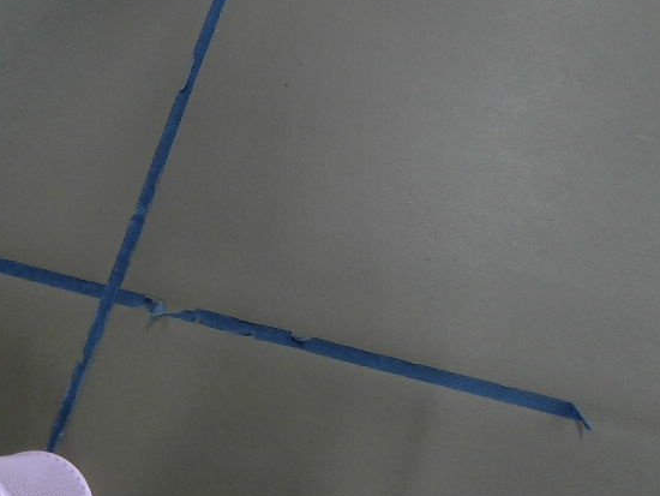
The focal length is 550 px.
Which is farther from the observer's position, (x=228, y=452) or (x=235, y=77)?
(x=235, y=77)

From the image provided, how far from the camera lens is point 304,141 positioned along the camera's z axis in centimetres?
40.9

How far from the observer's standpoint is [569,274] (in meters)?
0.379

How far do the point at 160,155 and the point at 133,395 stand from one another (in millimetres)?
170

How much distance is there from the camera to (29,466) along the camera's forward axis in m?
0.303

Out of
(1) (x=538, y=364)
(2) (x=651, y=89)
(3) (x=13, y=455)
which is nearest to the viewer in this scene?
(3) (x=13, y=455)

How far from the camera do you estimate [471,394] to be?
0.355 meters

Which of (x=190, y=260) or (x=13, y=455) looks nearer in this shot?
(x=13, y=455)

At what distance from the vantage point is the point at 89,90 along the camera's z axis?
0.421 metres

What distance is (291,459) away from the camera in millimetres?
342

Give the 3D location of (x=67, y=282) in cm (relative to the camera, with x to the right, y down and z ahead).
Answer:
(-17.9, 2.4, 37.4)

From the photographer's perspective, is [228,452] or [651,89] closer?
[228,452]

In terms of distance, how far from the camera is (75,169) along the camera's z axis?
40.1cm

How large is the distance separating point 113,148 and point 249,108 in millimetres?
105

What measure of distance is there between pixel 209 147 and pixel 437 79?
181 millimetres

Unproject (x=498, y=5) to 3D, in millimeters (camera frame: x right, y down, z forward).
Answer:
(136, -196, 447)

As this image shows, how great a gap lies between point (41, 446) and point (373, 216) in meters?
0.260

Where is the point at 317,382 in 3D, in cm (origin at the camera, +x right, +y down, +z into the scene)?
(-0.8, 8.6, 35.6)

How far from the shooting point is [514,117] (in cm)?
41.6

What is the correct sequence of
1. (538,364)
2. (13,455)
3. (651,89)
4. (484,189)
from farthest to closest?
(651,89) > (484,189) > (538,364) > (13,455)

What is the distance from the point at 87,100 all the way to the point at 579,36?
0.386 meters

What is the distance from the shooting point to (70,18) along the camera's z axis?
442 mm
